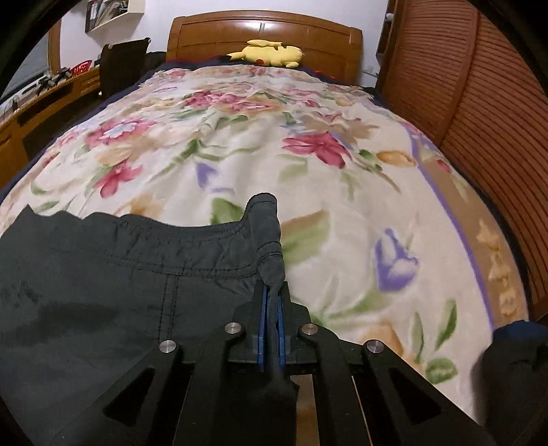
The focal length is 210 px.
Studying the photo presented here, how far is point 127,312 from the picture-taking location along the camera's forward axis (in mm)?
148

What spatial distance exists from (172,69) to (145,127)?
102.6cm

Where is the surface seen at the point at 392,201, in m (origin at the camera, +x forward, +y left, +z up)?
(0.293, -0.183, 0.049)

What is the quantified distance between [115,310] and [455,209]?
48.2 cm

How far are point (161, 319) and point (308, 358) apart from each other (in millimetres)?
135

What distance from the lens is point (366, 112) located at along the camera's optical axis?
56.3 centimetres

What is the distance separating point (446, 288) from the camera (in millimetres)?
198

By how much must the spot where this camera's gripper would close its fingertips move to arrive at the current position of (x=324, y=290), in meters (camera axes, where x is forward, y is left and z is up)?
(0.073, -0.049, -0.017)

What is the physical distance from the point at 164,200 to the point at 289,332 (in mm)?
254

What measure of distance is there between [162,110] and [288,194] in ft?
1.717

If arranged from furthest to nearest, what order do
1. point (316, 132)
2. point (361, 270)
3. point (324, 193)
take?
point (316, 132)
point (324, 193)
point (361, 270)

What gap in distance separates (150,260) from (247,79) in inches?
40.85

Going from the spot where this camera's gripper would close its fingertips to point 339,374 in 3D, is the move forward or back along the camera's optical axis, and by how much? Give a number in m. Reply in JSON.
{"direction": "back", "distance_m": 0.076}

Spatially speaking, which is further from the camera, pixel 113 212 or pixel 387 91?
pixel 387 91

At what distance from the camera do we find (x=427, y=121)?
25.56 inches

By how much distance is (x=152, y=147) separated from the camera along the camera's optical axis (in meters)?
0.363

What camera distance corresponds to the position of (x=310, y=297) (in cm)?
19.6

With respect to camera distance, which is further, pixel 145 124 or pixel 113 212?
pixel 145 124

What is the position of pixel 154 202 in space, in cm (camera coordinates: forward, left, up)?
(25.9, 15.6, 4.2)

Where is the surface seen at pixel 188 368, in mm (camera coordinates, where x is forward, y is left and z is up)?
(61, 28, -46)

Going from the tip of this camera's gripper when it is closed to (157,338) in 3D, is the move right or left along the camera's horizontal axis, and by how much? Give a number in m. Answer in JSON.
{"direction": "left", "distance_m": 0.091}

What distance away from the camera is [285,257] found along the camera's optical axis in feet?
0.736

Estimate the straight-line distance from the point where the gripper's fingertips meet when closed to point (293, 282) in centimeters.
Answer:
8.0

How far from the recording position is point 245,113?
504 millimetres

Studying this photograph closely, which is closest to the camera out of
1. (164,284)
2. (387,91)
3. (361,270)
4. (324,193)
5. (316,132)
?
(164,284)

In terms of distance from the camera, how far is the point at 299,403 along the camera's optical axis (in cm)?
13.2

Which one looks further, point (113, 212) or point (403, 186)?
point (403, 186)
